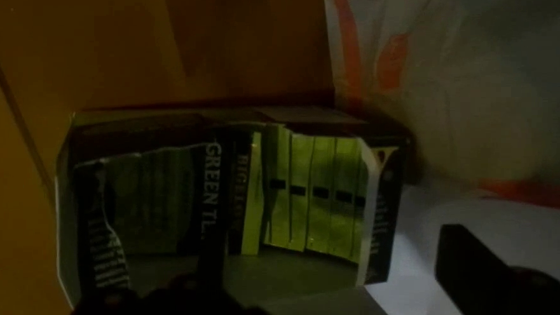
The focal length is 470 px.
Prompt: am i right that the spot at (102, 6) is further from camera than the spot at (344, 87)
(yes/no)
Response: no

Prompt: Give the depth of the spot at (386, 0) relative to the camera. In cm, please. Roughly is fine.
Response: Roughly 22cm.

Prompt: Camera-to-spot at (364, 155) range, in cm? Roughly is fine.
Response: Maybe 20cm.

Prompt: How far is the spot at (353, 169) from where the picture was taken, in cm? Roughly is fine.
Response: 20cm or so.

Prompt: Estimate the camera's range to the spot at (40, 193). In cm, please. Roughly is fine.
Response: Approximately 22cm.

